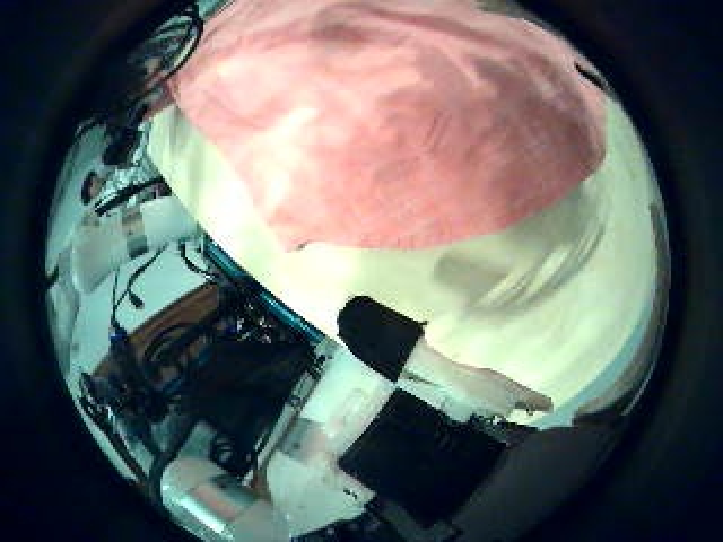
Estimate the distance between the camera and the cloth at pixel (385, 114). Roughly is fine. About 3 inches.
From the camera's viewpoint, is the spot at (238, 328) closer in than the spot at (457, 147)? No.
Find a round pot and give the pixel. This image doesn't seem to have a round pot in it.
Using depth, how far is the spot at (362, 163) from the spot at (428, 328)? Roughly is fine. About 5 inches.
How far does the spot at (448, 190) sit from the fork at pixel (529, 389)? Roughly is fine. I can't see the fork here.
